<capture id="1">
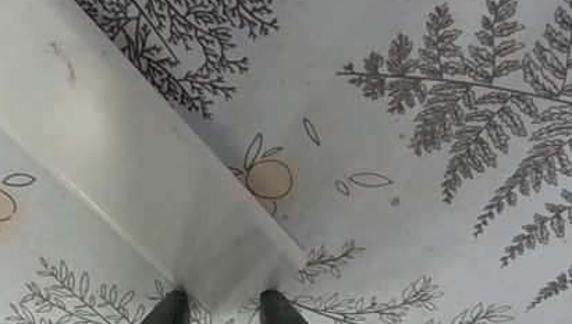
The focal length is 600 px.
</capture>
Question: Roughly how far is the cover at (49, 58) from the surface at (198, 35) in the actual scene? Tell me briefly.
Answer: Somewhere around 28 mm.

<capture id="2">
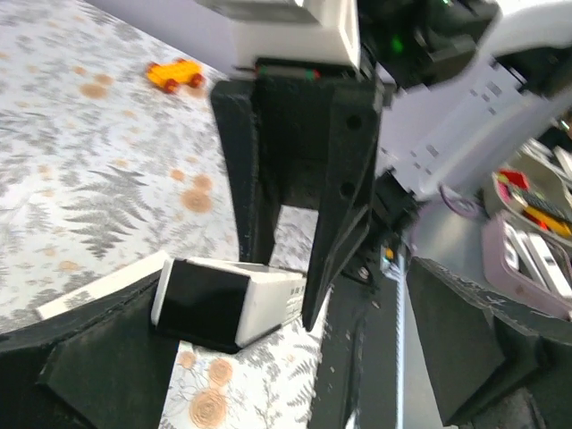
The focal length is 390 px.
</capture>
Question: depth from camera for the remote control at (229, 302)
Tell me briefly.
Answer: About 100 mm.

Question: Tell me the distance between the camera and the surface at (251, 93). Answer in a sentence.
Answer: I'd say 176 mm.

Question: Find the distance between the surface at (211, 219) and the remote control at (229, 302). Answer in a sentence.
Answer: It comes to 484 mm.

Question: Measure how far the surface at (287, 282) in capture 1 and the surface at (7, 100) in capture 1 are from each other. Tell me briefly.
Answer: Estimated: 75 mm.

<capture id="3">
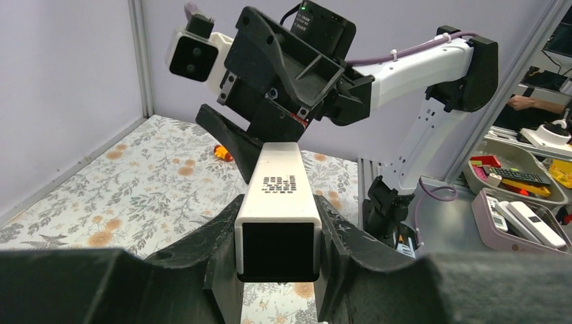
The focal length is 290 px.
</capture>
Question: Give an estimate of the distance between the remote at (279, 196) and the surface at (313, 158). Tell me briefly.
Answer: Roughly 814 mm.

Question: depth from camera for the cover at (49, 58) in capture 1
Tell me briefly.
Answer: Somewhere near 110 mm.

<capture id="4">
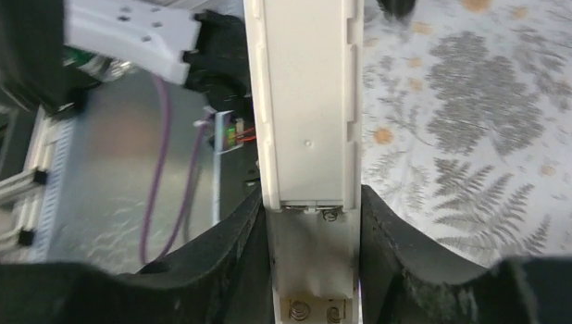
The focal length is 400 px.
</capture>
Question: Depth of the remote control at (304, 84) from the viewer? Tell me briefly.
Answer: Maybe 106 mm.

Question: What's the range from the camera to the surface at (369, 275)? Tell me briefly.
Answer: Close to 106 mm.

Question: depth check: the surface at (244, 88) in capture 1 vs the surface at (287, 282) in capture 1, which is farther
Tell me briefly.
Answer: Looks like the surface at (287, 282) in capture 1.

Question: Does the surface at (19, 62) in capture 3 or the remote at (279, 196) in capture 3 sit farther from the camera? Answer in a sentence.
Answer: The surface at (19, 62) in capture 3 is deeper.

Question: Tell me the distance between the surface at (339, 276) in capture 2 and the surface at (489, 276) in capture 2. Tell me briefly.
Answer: Roughly 352 mm.

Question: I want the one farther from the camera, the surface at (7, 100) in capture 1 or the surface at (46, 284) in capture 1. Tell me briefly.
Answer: The surface at (46, 284) in capture 1, by depth.

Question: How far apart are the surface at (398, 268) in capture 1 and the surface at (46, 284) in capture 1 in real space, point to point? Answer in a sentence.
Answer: I get 86 mm.

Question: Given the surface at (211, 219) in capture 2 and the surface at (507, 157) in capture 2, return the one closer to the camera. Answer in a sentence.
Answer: The surface at (211, 219) in capture 2 is nearer the lens.

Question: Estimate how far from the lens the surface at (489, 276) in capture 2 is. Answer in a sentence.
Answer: The surface at (489, 276) in capture 2 sits about 739 mm away.

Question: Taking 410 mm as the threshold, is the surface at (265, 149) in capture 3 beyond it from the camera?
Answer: no

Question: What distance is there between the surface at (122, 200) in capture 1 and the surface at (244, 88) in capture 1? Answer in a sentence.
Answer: My estimate is 36 mm.

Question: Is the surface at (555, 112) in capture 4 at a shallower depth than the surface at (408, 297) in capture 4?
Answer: no

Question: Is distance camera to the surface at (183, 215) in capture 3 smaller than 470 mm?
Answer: no

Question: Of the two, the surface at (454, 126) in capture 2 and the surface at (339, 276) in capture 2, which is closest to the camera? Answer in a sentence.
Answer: The surface at (454, 126) in capture 2 is the nearer one.

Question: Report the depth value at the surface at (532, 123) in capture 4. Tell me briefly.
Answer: 355 mm.

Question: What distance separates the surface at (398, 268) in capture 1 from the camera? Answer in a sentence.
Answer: That's 147 mm.

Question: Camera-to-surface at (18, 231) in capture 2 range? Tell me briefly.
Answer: Around 454 mm.

